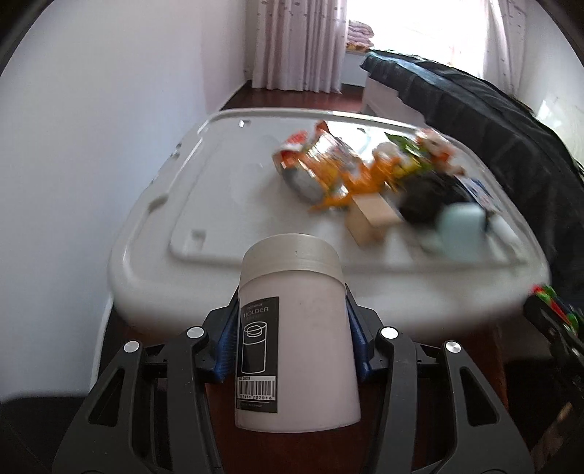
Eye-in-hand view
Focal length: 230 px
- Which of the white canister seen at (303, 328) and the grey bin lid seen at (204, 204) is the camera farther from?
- It's the grey bin lid.
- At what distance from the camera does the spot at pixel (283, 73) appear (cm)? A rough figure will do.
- Around 158 centimeters.
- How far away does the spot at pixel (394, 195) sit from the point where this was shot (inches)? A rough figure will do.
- The camera is 10 inches from the spot at pixel (394, 195).
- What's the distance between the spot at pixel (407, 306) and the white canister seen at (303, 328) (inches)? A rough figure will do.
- ~5 inches
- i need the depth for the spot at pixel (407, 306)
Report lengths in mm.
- Maybe 168 millimeters.
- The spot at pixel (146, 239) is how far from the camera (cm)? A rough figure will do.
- The spot at pixel (146, 239) sits about 21 centimeters away.
